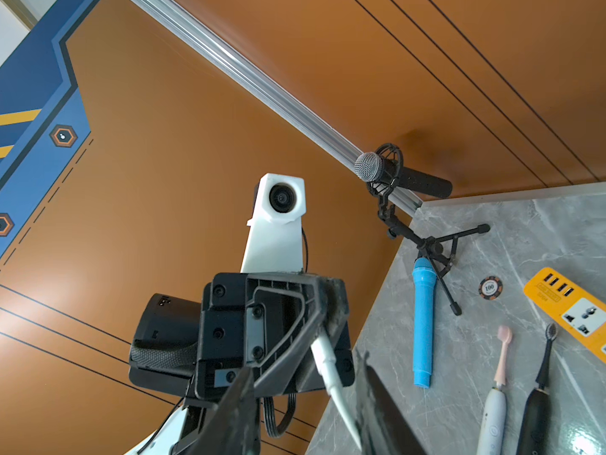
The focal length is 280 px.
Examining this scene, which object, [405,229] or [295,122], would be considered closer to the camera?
[405,229]

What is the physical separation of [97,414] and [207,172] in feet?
1.747

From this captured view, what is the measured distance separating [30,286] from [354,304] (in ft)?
2.365

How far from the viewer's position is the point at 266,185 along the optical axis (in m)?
0.209

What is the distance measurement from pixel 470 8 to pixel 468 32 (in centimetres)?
3.0

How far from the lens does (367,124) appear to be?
0.632m

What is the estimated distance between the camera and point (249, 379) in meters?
0.088

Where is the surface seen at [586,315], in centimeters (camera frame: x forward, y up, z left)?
(33.8, -9.8, -33.9)

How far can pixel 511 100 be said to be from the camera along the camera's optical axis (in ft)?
1.319

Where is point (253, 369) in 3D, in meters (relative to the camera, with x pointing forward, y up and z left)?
(0.155, -0.070, 0.026)

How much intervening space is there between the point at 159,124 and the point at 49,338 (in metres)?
0.466

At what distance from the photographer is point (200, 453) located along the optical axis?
6.3 cm

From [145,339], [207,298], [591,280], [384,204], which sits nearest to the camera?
[207,298]

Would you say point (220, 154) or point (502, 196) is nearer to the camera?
point (502, 196)

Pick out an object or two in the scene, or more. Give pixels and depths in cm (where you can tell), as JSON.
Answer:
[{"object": "blue microphone", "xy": [422, 327], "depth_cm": 53.7}, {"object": "white cable", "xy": [329, 366]}, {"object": "poker chip", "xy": [489, 287], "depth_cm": 48.9}]

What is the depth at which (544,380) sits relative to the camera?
0.358 m

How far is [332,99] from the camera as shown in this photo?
62.2cm

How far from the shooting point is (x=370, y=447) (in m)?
0.078
